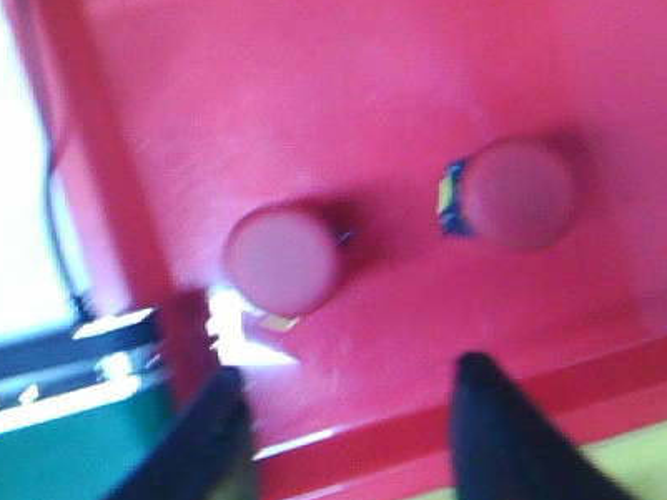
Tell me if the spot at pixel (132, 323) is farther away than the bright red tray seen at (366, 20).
No.

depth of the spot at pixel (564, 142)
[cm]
The camera is 33.4 centimetres from the spot at pixel (564, 142).

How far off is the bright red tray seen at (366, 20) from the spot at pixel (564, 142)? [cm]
Estimated: 9.6 centimetres.

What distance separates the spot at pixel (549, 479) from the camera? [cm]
8.2 centimetres or so.

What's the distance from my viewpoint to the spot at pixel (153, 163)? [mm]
The depth is 335 millimetres.

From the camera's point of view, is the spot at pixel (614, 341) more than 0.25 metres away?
Yes.

